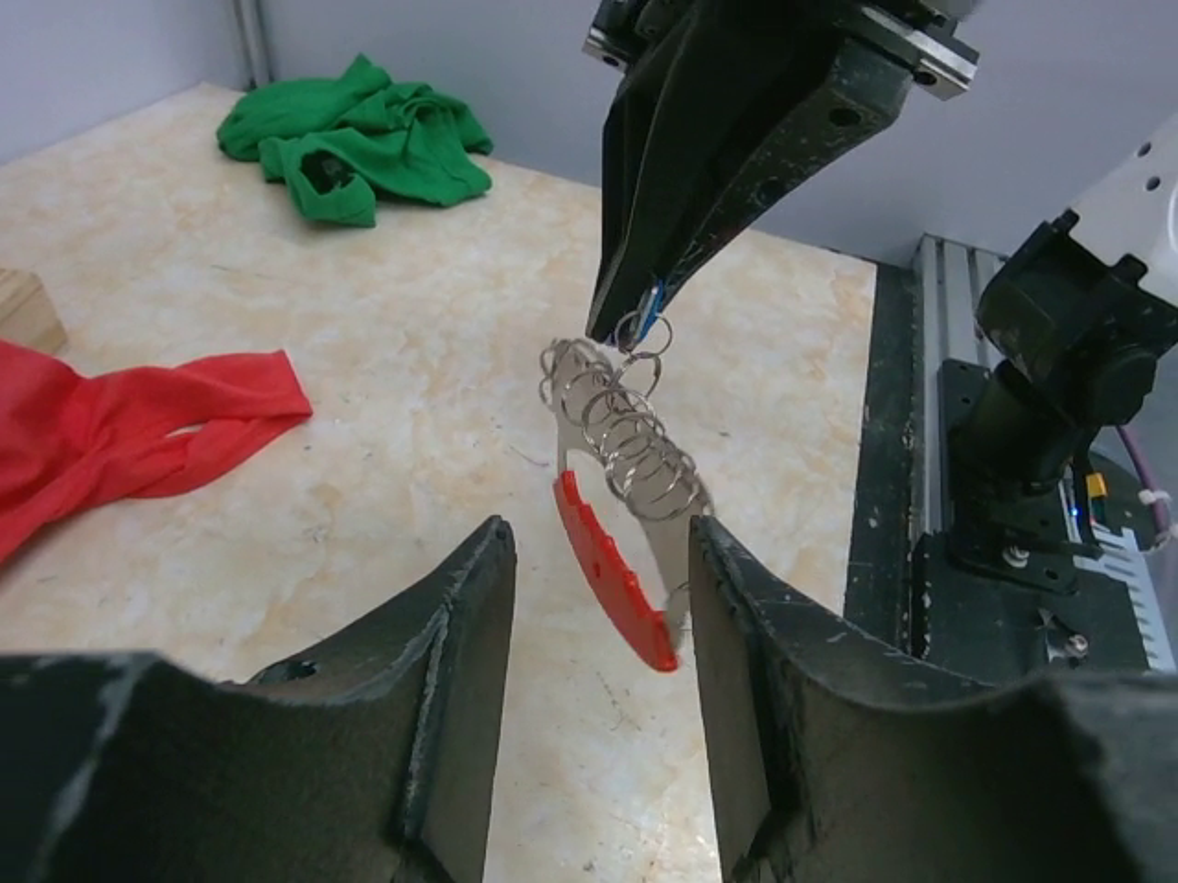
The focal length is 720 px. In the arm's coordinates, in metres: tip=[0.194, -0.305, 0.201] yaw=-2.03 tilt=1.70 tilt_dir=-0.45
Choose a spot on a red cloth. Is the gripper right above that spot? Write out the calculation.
Red cloth: pixel (87, 442)
Where the gripper would land: (564, 850)
Gap right in the image: about -0.256 m
Gap up in the image: about 0.170 m
Image right, in the arm's axes = (cos(yaw), sin(yaw)) = (cos(-2.03), sin(-2.03)) = (-0.443, -0.896)
Image up, in the arm's axes = (-sin(yaw), cos(yaw)) = (0.896, -0.443)
Move = gap right * image right + gap up * image up = -0.256 * (-0.443, -0.896) + 0.170 * (0.896, -0.443) = (0.266, 0.154) m
New position = tip + move = (0.194, -0.305) + (0.266, 0.154) = (0.460, -0.151) m
Distance to move = sqrt(0.266^2 + 0.154^2) = 0.307 m
Lined up (within 0.02 m)? 0.307 >= 0.02, so no
